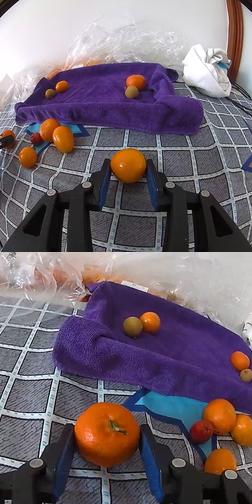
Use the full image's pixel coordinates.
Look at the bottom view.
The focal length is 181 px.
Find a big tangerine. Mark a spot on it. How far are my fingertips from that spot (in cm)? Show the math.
Where the fingertips would meet: pixel (106, 429), depth ≈ 13.1 cm
Big tangerine: pixel (107, 433), depth ≈ 9.5 cm
Ahead = object depth - fingertip depth = 9.5 - 13.1 = -3.6 cm
Right of the fingertips ≈ 0.0 cm
Down from the fingertips ≈ -0.7 cm
Straight-line distance = √(ahead² + right² + down²) = √((-3.6)² + 0.0² + (-0.7)²) = 3.7 cm
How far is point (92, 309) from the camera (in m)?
0.199
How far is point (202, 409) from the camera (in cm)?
18.5
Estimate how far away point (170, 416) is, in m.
0.168
